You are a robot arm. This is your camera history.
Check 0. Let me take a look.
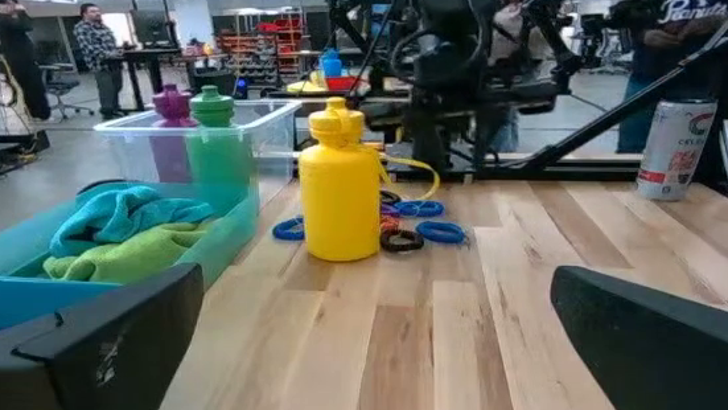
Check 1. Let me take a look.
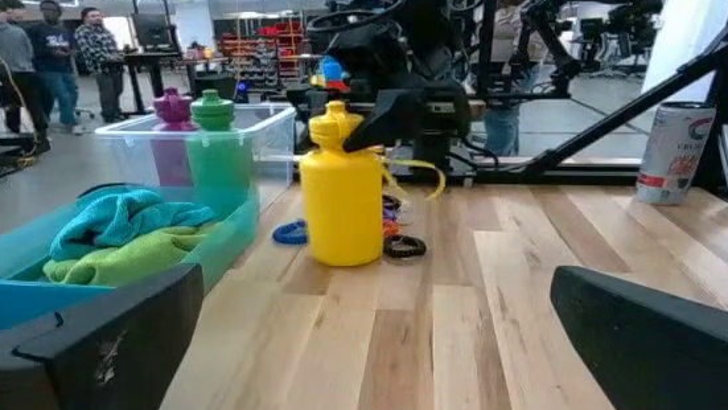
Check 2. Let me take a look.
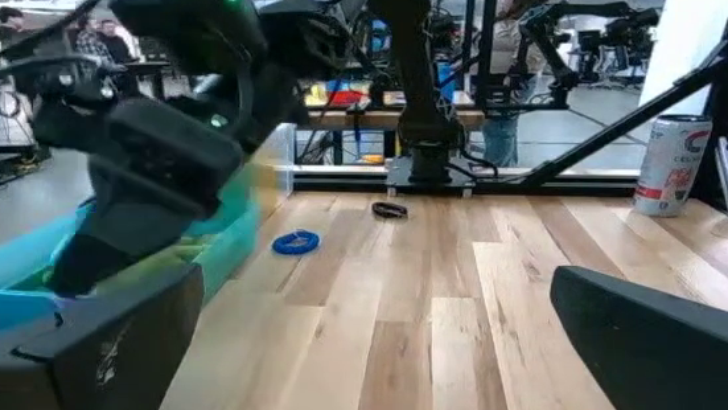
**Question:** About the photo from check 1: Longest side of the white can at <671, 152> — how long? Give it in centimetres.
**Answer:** around 15.0 centimetres

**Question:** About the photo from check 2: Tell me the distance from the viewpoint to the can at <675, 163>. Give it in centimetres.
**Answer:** around 62.7 centimetres

